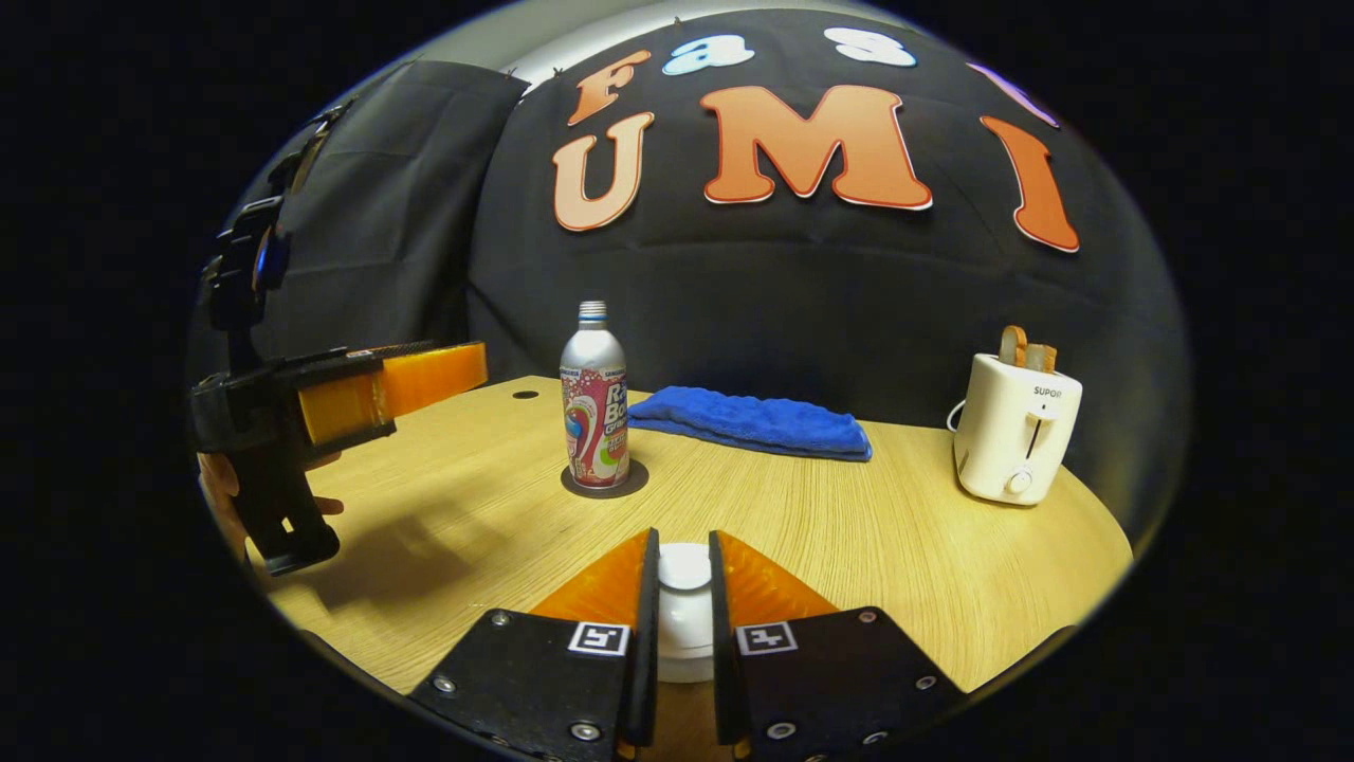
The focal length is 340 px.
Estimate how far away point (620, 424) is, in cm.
30.0
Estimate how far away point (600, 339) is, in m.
0.275
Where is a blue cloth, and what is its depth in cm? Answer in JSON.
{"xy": [787, 427], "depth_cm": 43.5}
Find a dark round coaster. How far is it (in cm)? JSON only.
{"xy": [637, 479], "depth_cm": 34.0}
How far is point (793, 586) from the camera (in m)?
0.094
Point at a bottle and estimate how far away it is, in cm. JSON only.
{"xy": [595, 356], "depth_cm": 27.0}
